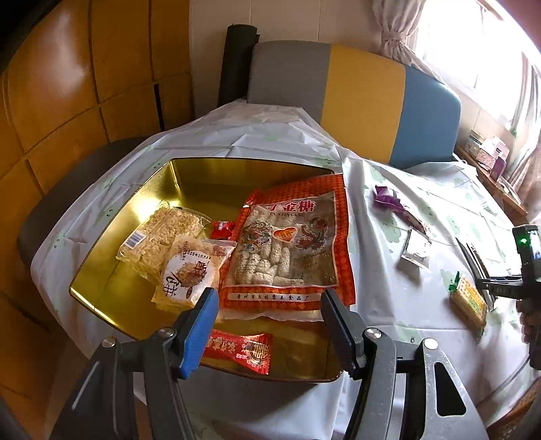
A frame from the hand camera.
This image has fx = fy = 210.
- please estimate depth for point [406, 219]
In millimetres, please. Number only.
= 300
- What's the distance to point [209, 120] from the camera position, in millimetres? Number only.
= 612
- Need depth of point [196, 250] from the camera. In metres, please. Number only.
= 0.210
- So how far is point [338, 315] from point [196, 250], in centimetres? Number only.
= 16.7
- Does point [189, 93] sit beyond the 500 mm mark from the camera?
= yes
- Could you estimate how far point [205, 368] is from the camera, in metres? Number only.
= 0.154
